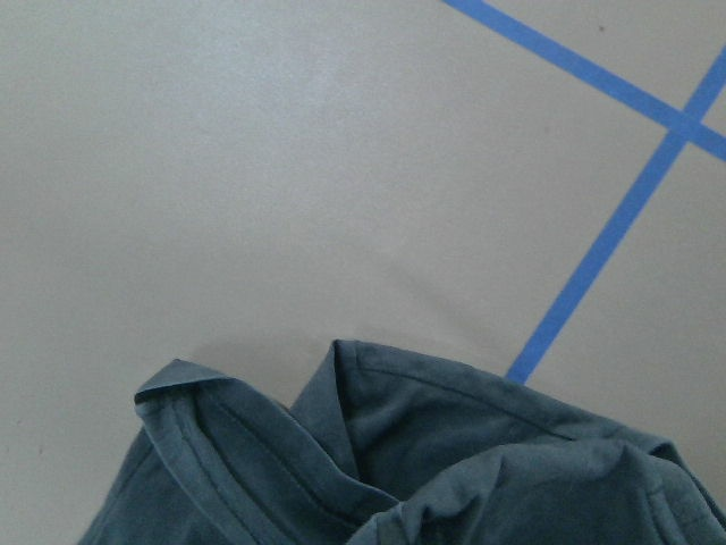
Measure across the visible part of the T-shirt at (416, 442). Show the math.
Real size ≈ 26.3 cm
Opposite edges: (133, 442), (669, 442)
Apparent size = 669 − 133 = 536 px
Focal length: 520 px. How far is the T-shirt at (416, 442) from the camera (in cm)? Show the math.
Depth = focal length × real size ÷ apparent size = 520 × 26.3 ÷ 536 = 25.5 cm
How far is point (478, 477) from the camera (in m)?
0.215
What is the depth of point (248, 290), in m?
0.276
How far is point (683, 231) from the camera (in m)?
0.247
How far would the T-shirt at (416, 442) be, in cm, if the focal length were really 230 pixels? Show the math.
Depth = focal length × real size ÷ apparent size = 230 × 26.3 ÷ 536 = 11.3 cm
